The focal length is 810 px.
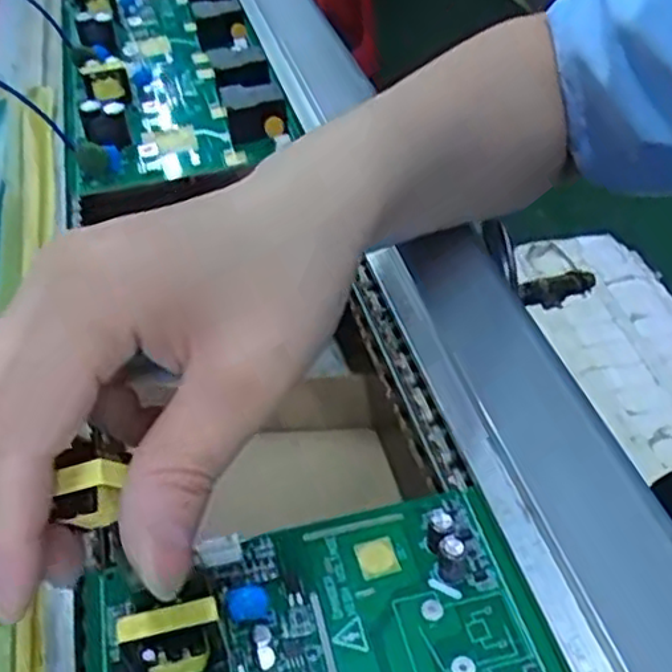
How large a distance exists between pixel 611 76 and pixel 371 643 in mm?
225

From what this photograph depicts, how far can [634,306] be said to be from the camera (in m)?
1.036

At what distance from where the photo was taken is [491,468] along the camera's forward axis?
25.7cm

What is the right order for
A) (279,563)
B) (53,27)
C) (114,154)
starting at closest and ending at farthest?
(279,563), (114,154), (53,27)

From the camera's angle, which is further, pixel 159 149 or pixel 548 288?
pixel 548 288

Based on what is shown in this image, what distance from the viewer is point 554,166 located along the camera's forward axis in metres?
0.355

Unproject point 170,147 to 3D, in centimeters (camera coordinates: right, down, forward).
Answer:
(-8.8, -10.0, 42.4)

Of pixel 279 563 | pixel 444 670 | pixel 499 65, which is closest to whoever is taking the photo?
pixel 444 670

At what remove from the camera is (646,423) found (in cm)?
89.1

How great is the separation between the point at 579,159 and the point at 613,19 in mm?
65

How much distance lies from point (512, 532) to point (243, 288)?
0.111 metres

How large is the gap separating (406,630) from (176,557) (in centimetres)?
7.7

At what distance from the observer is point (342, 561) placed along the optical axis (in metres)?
0.241

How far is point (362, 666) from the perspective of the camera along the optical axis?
0.715ft

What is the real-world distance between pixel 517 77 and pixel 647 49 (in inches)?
2.64

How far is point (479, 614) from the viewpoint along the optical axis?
0.747ft

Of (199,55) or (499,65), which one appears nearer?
(499,65)

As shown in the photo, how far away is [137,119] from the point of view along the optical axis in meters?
0.443

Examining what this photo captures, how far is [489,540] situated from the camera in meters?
0.246

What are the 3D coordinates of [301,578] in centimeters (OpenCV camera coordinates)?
(-1.0, 7.1, 23.7)

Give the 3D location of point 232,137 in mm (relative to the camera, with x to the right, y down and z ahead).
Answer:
(-56, -107, 433)

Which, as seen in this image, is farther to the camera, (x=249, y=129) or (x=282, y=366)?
(x=249, y=129)
